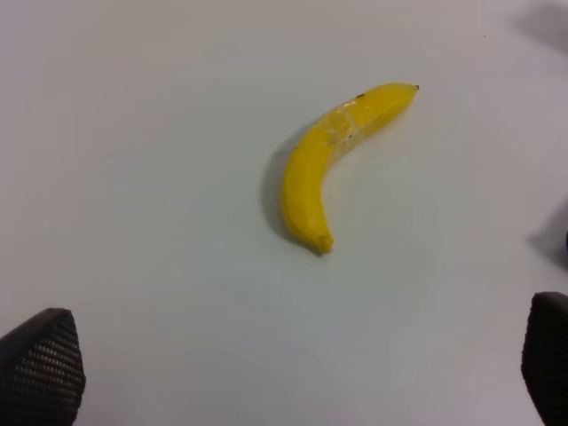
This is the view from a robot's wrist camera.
<question>In this photo, does the spot at (388,159) lie less than 8 in from the point the shot was taken from?</question>
<answer>nope</answer>
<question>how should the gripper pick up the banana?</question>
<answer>grip it gently around the middle, across its narrow width, and lift it straight up.</answer>
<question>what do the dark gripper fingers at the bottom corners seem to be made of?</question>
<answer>they look like ribbed black rubber or plastic.</answer>
<question>What's the distance from my viewpoint to the banana located at (324,163), in inches? Digits only.</question>
<answer>16.8</answer>
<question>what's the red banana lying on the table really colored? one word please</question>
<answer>yellow</answer>
<question>From where this photo was taken, how far away is the spot at (120,203), in inches? Digits only.</question>
<answer>16.7</answer>
